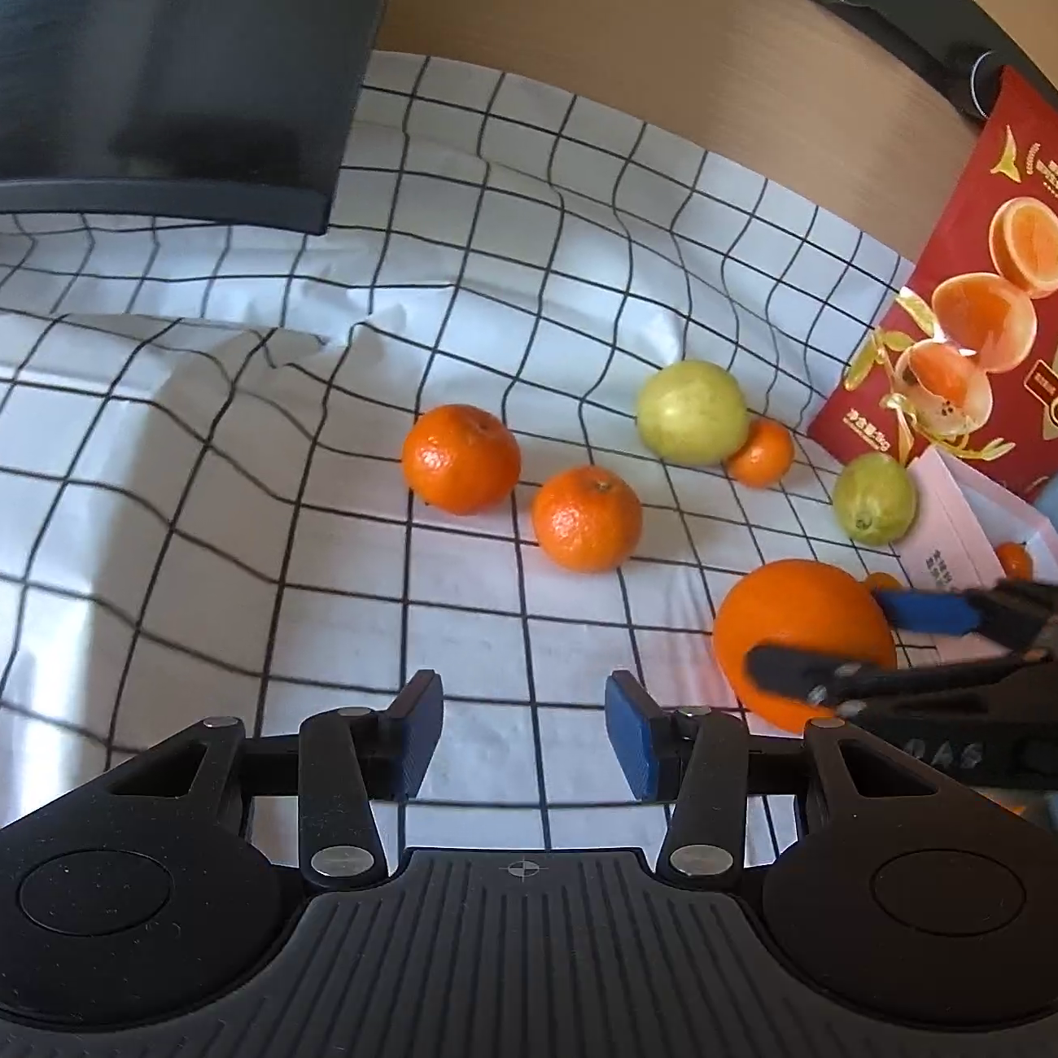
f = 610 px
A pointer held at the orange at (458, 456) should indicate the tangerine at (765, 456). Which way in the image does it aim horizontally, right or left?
right

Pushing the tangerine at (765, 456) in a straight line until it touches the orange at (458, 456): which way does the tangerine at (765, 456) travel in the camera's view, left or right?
left

